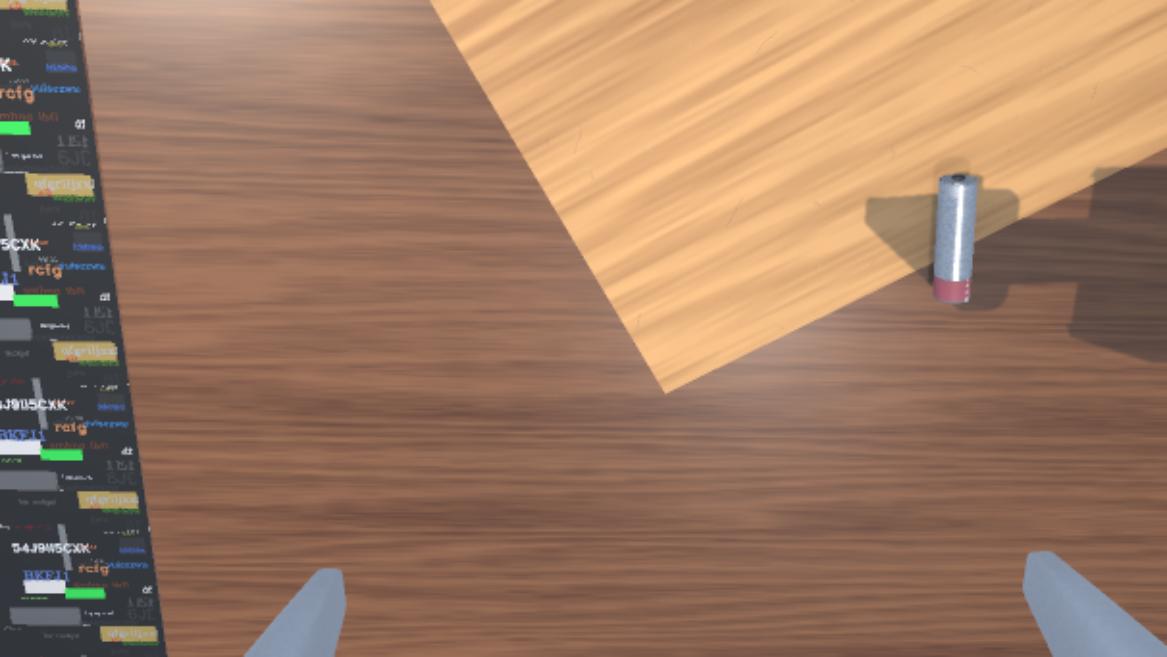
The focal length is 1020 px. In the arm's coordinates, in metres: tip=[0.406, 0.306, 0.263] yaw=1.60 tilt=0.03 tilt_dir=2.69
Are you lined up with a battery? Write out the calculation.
Battery: at (954, 237)
Spot straight below the gripper: (618, 118)
Gap right in the image ≈ 0.130 m
Gap up in the image ≈ -0.049 m
Image right, in the arm's axes = (cos(yaw), sin(yaw)) = (cos(1.60), sin(1.60)) = (-0.029, 1.000)
Image up, in the arm's axes = (-sin(yaw), cos(yaw)) = (-1.000, -0.029)
Move = gap right · image right + gap up · image up = 0.130 · (-0.029, 1.000) + (-0.049) · (-1.000, -0.029) = (0.045, 0.131) m
Target = tip + move = (0.406, 0.306) + (0.045, 0.131) = (0.451, 0.437) m
Distance to move = √(0.045² + 0.131²) = 0.139 m
Lined up (within 0.02 m)? 0.139 ≥ 0.02, so no
